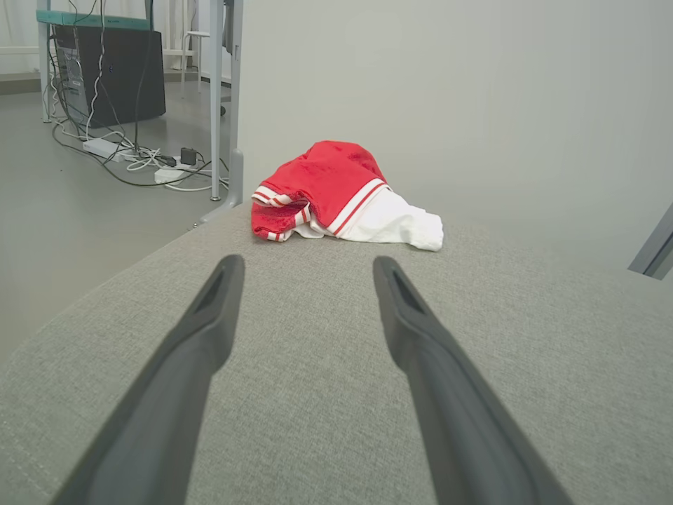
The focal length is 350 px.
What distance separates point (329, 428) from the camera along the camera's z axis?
0.20m

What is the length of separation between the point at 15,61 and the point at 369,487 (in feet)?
9.80

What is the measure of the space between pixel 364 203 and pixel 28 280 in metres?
1.00

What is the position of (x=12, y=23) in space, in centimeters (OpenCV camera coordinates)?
(-196.2, -138.9, 182.9)

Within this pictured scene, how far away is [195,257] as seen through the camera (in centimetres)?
32.6

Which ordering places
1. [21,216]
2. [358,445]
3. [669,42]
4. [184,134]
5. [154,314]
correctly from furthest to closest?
[184,134] > [21,216] > [669,42] > [154,314] > [358,445]

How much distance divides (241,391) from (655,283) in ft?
1.50

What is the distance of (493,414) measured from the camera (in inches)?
2.39

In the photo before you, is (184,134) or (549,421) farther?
(184,134)

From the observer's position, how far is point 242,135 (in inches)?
37.43

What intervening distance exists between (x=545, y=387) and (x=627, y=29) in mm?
639

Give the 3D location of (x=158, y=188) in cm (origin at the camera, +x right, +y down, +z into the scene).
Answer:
(-74.9, -27.0, 139.0)

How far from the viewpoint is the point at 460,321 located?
285mm

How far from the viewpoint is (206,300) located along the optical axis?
0.08 m

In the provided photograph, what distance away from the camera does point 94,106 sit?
60.23 inches

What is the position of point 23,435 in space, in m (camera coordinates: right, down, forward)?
(-0.173, 0.102, 0.176)

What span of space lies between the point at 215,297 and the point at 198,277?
0.24 m

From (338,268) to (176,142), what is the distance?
173.8cm

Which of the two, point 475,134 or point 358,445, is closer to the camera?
point 358,445

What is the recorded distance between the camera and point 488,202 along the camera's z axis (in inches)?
29.61

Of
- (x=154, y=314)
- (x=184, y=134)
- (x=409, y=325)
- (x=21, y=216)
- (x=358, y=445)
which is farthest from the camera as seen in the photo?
(x=184, y=134)

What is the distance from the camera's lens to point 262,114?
896 millimetres

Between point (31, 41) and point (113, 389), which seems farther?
point (31, 41)
